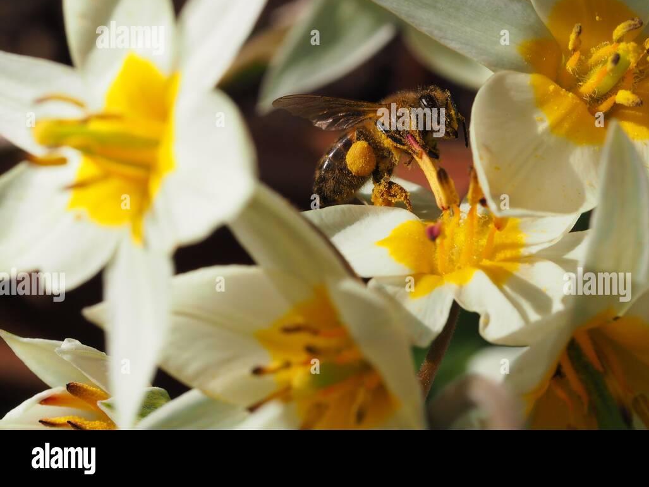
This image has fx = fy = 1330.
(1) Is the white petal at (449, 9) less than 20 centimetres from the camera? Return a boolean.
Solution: True
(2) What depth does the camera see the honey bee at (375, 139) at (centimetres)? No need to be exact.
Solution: 11 centimetres
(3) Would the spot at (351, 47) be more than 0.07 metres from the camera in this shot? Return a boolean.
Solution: True
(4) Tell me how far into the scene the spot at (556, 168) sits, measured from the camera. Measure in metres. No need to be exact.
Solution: 0.10 metres
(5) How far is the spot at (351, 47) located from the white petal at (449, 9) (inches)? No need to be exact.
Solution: 2 inches
